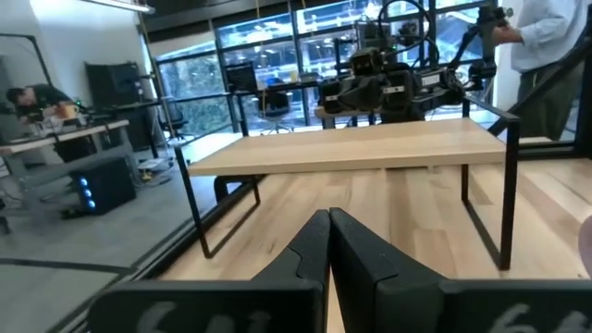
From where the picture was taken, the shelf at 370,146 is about 39.5 cm away.
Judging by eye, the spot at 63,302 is 171.3 cm from the camera.
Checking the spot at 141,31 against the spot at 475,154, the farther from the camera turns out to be the spot at 141,31.
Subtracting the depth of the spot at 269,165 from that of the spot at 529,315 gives -34.9 cm.
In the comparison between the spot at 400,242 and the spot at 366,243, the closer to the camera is the spot at 366,243.
